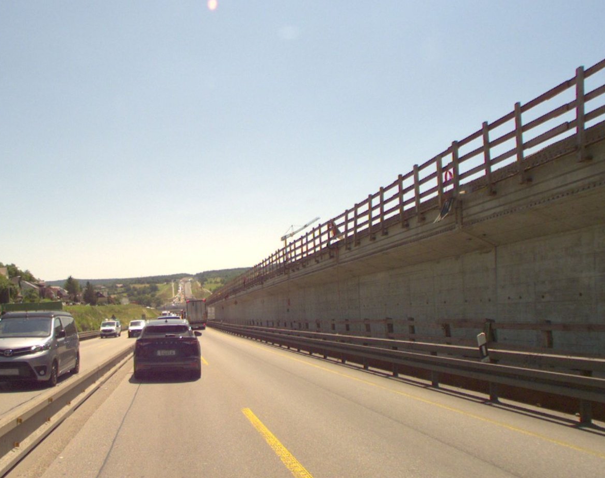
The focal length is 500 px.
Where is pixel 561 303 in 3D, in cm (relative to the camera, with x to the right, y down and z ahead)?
(582, 166, 1380)

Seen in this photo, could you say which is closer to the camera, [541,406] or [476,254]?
[541,406]

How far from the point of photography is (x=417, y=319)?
20.3 metres

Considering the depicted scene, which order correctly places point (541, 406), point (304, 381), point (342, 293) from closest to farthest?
point (541, 406)
point (304, 381)
point (342, 293)

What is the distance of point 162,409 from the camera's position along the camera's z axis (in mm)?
7926

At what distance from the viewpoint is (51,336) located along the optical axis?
11.8 m

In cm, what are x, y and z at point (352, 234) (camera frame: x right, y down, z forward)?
(189, -6, 2382)

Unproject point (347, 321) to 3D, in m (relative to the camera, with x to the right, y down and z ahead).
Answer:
(1.75, 3.62, 22.92)

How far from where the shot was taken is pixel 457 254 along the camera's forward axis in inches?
707

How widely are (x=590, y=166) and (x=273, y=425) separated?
8.32 metres

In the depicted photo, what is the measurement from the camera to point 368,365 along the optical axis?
17.4 meters

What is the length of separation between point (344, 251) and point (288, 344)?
5.24 m

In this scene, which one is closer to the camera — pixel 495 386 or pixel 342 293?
pixel 495 386

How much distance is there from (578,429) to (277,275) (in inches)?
1210

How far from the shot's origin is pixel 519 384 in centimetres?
900

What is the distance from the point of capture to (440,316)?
18.8 meters

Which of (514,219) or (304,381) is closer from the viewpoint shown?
(304,381)

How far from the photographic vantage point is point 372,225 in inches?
840

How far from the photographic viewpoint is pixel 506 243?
15732 mm

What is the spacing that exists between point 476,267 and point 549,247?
290 centimetres

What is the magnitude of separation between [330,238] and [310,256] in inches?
164

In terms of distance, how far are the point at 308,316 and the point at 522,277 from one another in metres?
20.5

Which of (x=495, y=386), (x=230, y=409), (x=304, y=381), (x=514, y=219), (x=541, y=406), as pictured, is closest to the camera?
(x=230, y=409)
